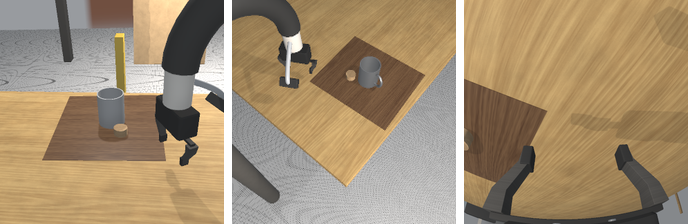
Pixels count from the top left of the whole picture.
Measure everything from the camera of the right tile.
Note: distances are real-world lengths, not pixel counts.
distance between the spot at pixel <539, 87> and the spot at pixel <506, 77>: 39 millimeters
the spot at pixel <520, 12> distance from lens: 97 millimeters
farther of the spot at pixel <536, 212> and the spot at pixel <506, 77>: the spot at pixel <536, 212>
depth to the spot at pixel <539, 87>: 147 millimeters
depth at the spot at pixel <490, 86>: 141 millimeters
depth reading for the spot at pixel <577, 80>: 145 millimeters
